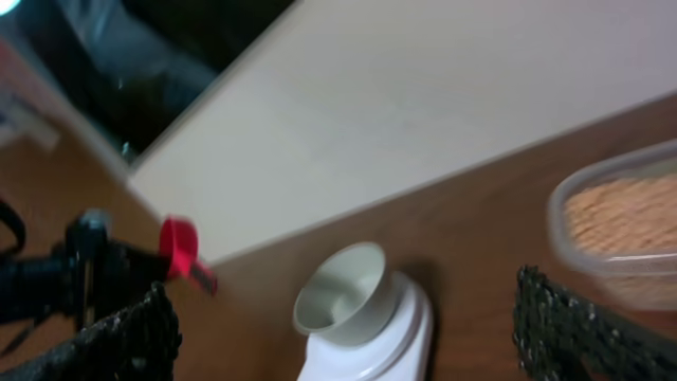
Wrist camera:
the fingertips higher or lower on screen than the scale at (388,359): higher
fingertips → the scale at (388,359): 26.4 centimetres
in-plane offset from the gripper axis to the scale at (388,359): right 4.9 centimetres and down 20.8 centimetres
